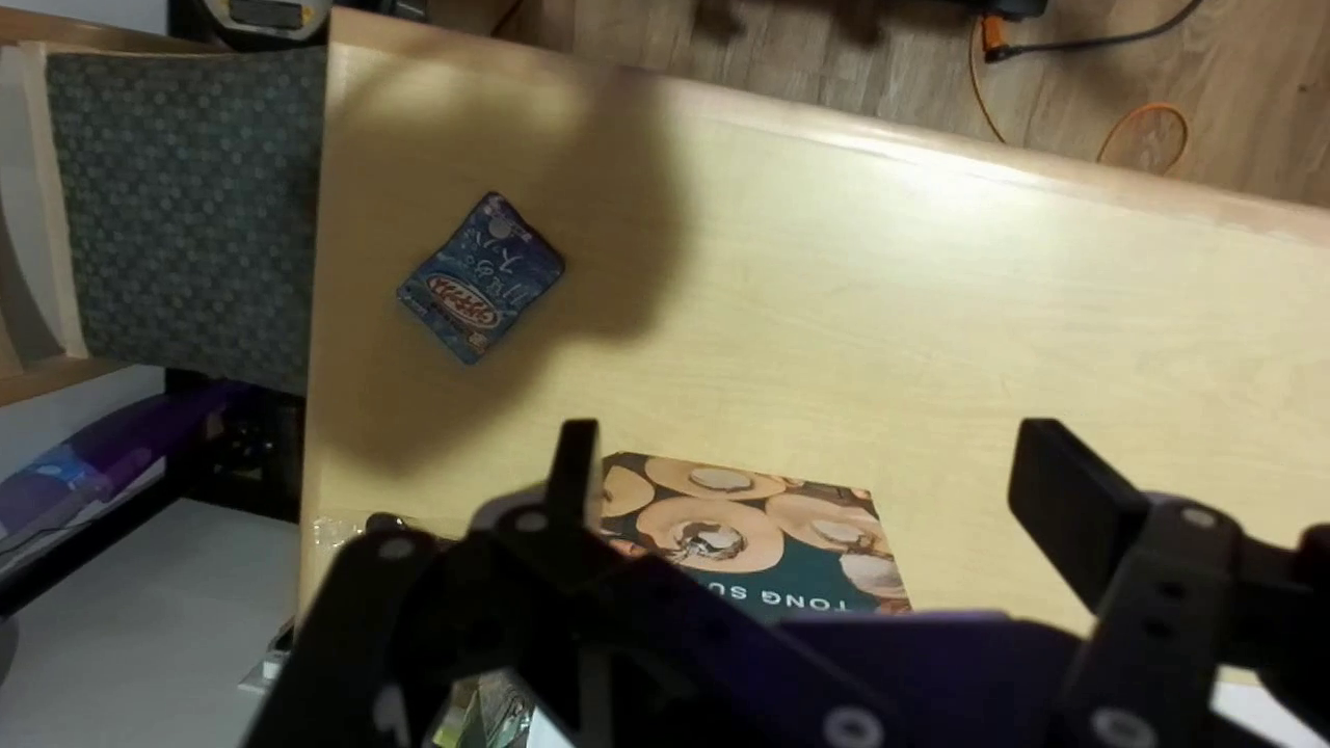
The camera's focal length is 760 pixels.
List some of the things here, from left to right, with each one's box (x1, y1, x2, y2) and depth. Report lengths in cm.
purple plastic package: [0, 382, 247, 566]; 128.5 cm
grey patterned chair: [43, 48, 326, 394]; 93.8 cm
blue snack packet: [397, 192, 564, 364]; 58.9 cm

